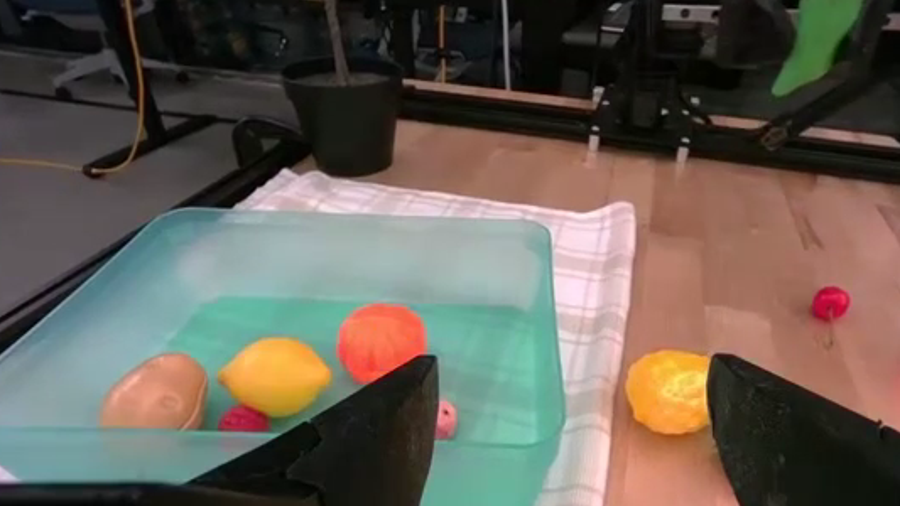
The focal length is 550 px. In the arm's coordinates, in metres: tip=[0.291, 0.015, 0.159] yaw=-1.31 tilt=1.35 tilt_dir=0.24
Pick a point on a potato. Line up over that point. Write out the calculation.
Potato: at (154, 393)
Going straight down, the gripper lands: below the image
Error right in the image ≈ -0.178 m
Error up in the image ≈ 0.111 m
Image right, in the arm's axes = (cos(yaw), sin(yaw)) = (cos(-1.31), sin(-1.31)) = (0.258, -0.966)
Image up, in the arm's axes = (-sin(yaw), cos(yaw)) = (0.966, 0.258)
Move = error right × image right + error up × image up = -0.178 × (0.258, -0.966) + 0.111 × (0.966, 0.258) = (0.061, 0.201) m
Target = tip + move = (0.291, 0.015) + (0.061, 0.201) = (0.352, 0.216) m
Length of the move = √(0.061² + 0.201²) = 0.210 m
Already lined up (within 0.02 m)? 0.210 ≥ 0.02, so no
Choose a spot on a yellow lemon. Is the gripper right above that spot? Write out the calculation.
Yellow lemon: at (277, 376)
Going straight down, the gripper lands: below the image
Error right in the image ≈ -0.126 m
Error up in the image ≈ 0.131 m
Image right, in the arm's axes = (cos(yaw), sin(yaw)) = (cos(-1.31), sin(-1.31)) = (0.258, -0.966)
Image up, in the arm's axes = (-sin(yaw), cos(yaw)) = (0.966, 0.258)
Move = error right × image right + error up × image up = -0.126 × (0.258, -0.966) + 0.131 × (0.966, 0.258) = (0.094, 0.156) m
Target = tip + move = (0.291, 0.015) + (0.094, 0.156) = (0.385, 0.171) m
Length of the move = √(0.094² + 0.156²) = 0.182 m
Lined up (within 0.02 m)? 0.182 ≥ 0.02, so no
